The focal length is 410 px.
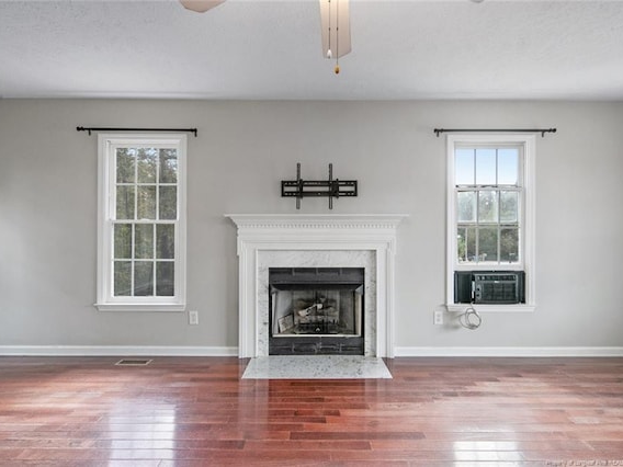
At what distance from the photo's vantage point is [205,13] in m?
2.50

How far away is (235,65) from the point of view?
3.26 meters

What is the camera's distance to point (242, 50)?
301cm

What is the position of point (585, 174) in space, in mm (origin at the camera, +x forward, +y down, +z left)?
(4047, -577, -2689)

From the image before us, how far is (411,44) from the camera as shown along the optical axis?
290cm

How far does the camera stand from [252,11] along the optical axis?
249cm

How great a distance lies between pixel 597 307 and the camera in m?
4.05

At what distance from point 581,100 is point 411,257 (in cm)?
225

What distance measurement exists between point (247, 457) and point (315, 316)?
6.62ft

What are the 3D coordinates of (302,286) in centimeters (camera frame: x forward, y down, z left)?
(407, 52, 9)

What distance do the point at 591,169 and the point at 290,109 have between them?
3.02m

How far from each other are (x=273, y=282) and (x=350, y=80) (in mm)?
2001

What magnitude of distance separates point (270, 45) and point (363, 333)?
2696 mm

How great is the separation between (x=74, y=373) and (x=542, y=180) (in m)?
4.68

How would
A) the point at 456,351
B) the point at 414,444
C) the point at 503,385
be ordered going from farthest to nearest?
the point at 456,351
the point at 503,385
the point at 414,444

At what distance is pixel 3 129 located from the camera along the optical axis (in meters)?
4.05

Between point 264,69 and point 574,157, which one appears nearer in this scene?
point 264,69

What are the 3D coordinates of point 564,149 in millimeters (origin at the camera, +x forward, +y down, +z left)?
(4052, -826, -2487)

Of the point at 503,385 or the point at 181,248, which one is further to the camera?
the point at 181,248

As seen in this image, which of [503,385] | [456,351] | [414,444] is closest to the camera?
[414,444]

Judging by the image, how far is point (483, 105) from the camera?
4.05 metres

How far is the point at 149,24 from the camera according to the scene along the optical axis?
2.65m

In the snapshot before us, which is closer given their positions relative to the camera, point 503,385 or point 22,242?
point 503,385
